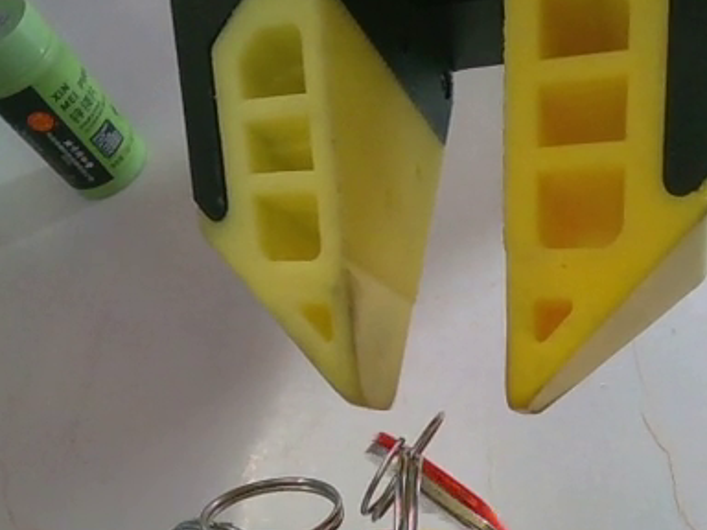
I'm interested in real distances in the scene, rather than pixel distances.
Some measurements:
- range the spot at (549, 265) to the spot at (433, 359): 223 millimetres
- range the spot at (13, 357) to the spot at (78, 422): 65 millimetres
- range the spot at (15, 389) to the spot at (269, 13): 330 millimetres
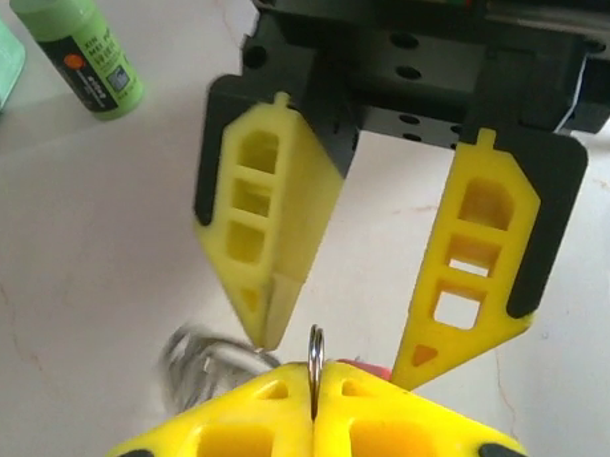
- range the spot at (188, 436) to the spot at (283, 63): 89 millimetres
- range the spot at (448, 29) to the spot at (35, 254): 343 millimetres
- range the spot at (471, 453) to the spot at (390, 61): 94 millimetres
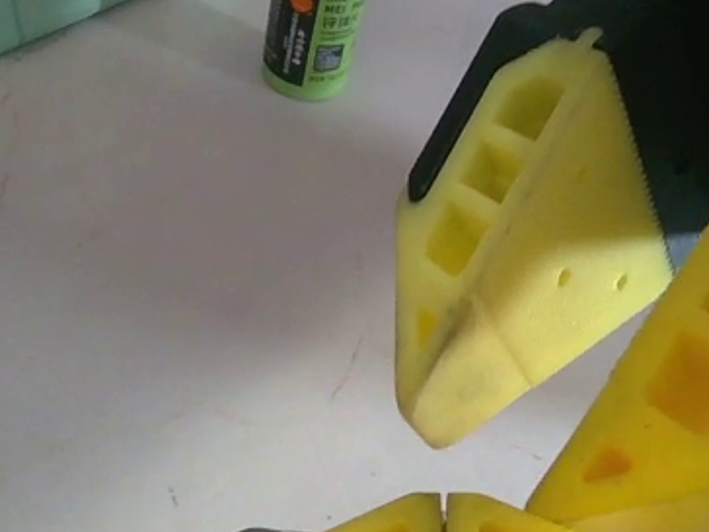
- range the spot at (692, 232) to the spot at (18, 75): 373 millimetres
- range the spot at (345, 67) to the spot at (373, 505): 254 millimetres
- range the spot at (684, 488) to the spot at (215, 529): 230 millimetres
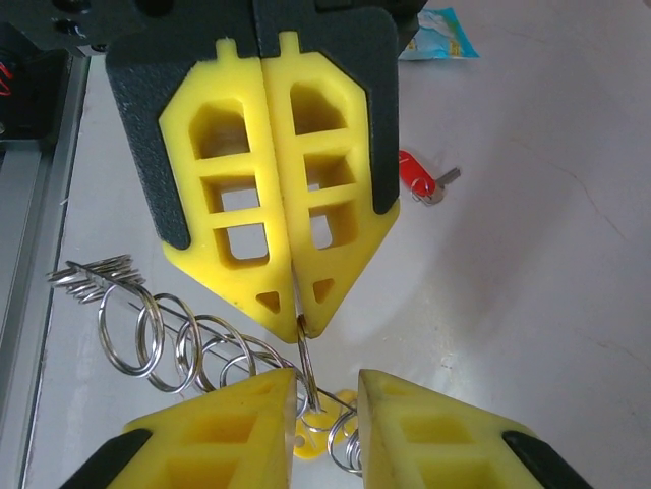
- range the spot at (90, 160) to the spot at (388, 282): 224 millimetres
- range the spot at (228, 160) to the spot at (632, 343): 323 millimetres
- range the spot at (307, 96) to the spot at (633, 324): 320 millimetres
